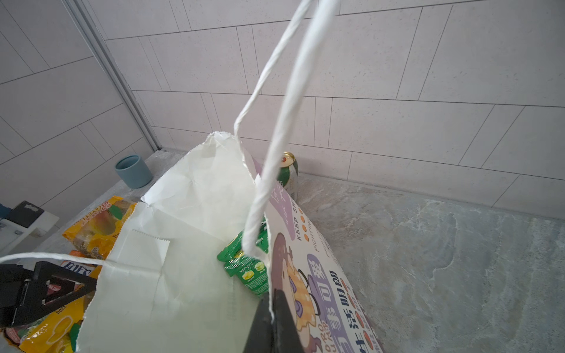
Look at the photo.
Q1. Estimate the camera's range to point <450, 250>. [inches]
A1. It's about 14.7 inches away.

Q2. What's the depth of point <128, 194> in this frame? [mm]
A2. Roughly 606 millimeters.

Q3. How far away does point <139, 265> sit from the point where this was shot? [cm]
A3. About 21.5 centimeters.

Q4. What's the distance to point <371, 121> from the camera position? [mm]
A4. Maybe 435 millimeters.

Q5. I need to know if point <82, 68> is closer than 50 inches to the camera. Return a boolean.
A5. True

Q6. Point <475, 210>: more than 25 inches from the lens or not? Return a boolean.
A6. False

